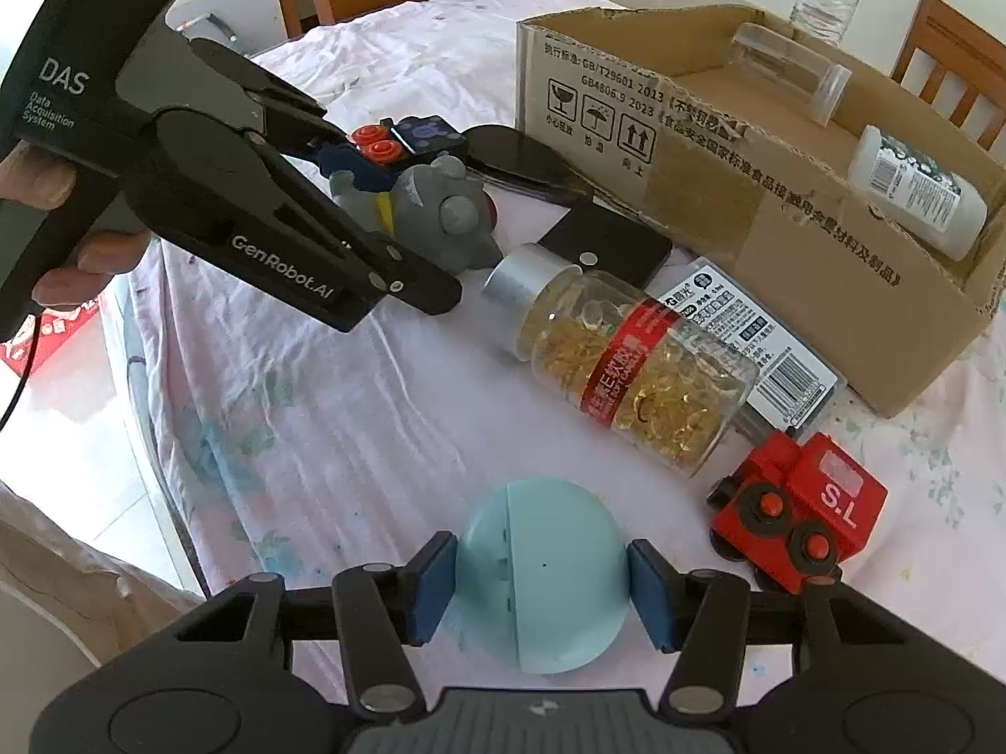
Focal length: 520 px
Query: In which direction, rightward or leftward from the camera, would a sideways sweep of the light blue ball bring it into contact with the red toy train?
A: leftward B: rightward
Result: B
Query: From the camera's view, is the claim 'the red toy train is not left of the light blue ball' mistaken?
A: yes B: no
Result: B
